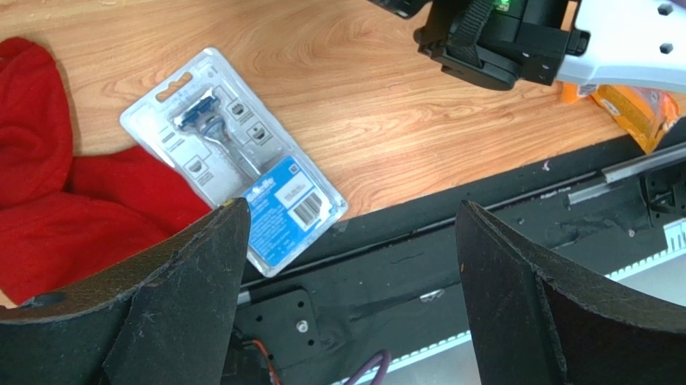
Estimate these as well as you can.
**Question:** Moving the blister pack horizontally to reach the red cloth near (20,216): right or left?
A. right
B. left
**Answer:** B. left

**Question:** The blister pack is the goal: which vertical direction on screen gets the red cloth near (20,216) there?
A. down
B. up
**Answer:** B. up

